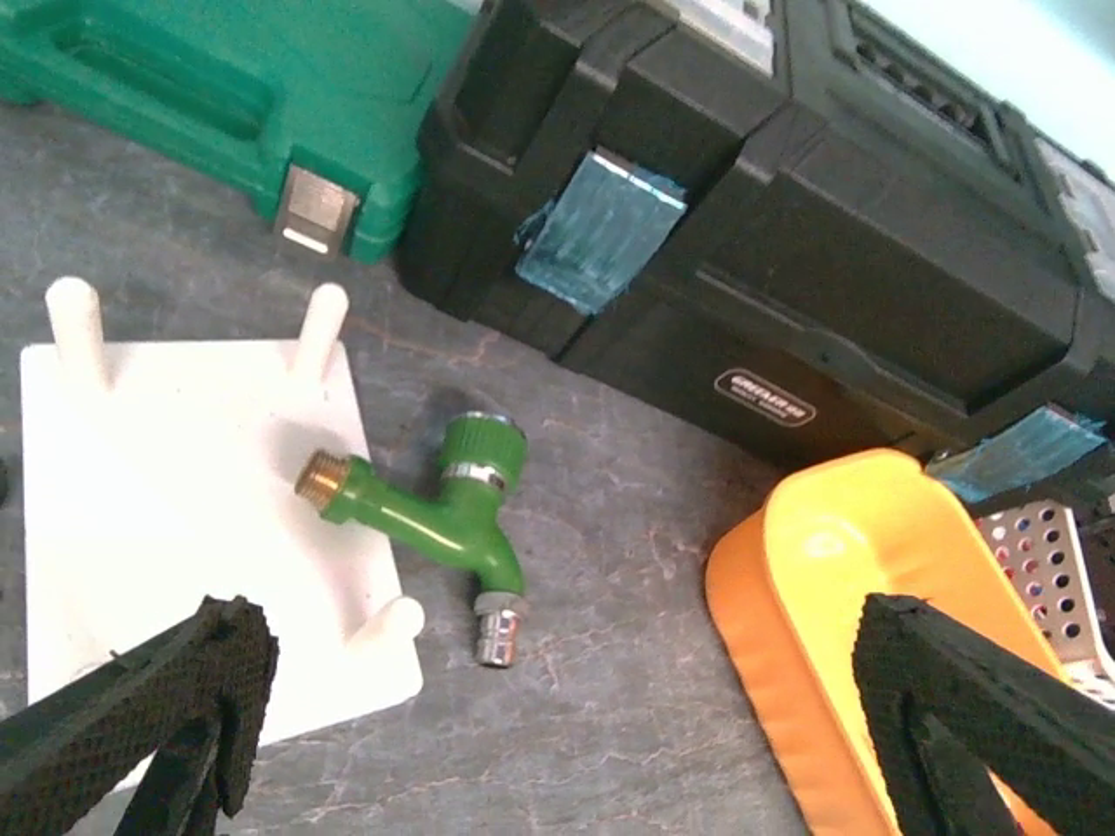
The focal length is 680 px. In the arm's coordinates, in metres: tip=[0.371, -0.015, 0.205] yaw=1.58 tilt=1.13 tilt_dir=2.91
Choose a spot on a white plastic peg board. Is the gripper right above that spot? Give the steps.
White plastic peg board: at (157, 471)
Spot straight below the gripper: (337, 811)
Error right in the image: about -0.090 m
Error up in the image: about 0.106 m
Image right, in the arm's axes = (cos(yaw), sin(yaw)) = (cos(1.58), sin(1.58)) = (-0.009, 1.000)
Image up, in the arm's axes = (-sin(yaw), cos(yaw)) = (-1.000, -0.009)
Move = error right * image right + error up * image up = -0.090 * (-0.009, 1.000) + 0.106 * (-1.000, -0.009) = (-0.105, -0.091) m
Goal = tip + move = (0.371, -0.015) + (-0.105, -0.091) = (0.266, -0.106) m
Length of the move = sqrt((-0.105)^2 + (-0.091)^2) = 0.139 m
Lined up (within 0.02 m)? 0.139 >= 0.02, so no
